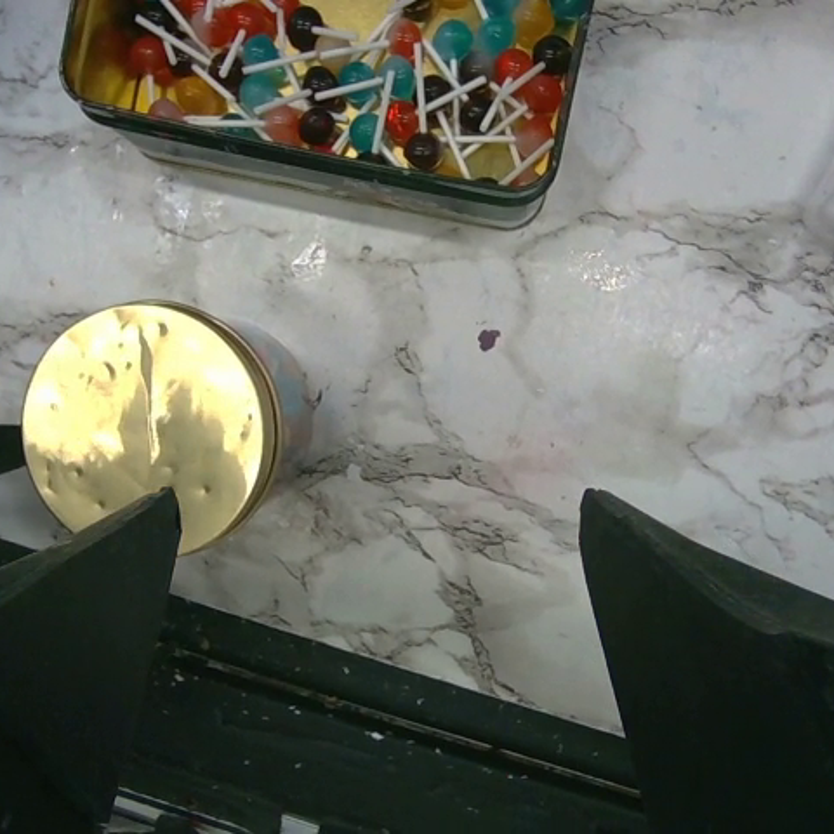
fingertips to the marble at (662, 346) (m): 0.165
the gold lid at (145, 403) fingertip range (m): 0.103
